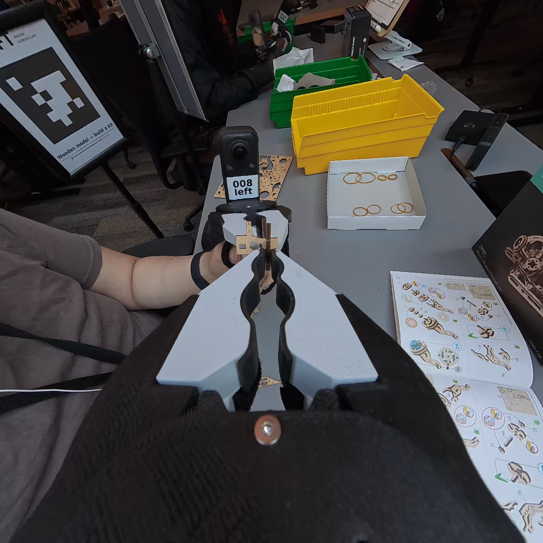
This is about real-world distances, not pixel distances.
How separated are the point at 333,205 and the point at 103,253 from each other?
43.9 cm

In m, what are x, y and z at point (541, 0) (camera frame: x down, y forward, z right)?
(-3.319, 2.790, 3.309)

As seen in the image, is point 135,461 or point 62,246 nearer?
point 135,461

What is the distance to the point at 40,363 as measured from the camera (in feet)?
0.796

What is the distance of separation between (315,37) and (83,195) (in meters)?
2.223

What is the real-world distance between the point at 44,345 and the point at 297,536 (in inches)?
13.23

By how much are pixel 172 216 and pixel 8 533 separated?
1746 mm

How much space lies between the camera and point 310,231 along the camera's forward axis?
1.524 ft

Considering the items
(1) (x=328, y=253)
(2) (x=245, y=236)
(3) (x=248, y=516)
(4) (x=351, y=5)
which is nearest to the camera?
(3) (x=248, y=516)

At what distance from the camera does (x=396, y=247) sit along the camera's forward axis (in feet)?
1.348

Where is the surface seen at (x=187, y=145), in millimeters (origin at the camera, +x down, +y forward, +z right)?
(-427, 775, -285)

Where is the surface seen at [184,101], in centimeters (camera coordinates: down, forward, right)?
(-49.5, 66.4, -25.4)

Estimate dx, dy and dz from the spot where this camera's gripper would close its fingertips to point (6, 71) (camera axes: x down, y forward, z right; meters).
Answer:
(-0.420, 0.340, -0.572)

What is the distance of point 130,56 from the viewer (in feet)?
3.537

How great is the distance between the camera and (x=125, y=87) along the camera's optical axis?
1017 mm

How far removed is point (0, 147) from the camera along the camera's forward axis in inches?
71.86

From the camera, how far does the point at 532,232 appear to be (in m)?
0.278

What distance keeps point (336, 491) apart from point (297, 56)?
1.070 metres

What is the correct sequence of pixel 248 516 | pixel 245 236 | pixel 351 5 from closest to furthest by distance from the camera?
pixel 248 516
pixel 245 236
pixel 351 5

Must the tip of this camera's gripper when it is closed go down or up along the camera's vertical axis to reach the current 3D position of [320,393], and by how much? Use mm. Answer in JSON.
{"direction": "down", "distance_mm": 45}

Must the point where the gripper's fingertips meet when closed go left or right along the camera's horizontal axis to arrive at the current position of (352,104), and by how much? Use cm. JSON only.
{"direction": "right", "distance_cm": 21.7}

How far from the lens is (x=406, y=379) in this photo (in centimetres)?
6.4

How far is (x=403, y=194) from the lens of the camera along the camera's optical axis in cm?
47.8

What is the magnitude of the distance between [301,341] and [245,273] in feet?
0.152

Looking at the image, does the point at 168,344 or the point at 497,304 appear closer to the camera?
the point at 168,344

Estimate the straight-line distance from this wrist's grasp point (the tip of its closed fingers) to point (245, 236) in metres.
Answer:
0.022

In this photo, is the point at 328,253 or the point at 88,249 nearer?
the point at 88,249
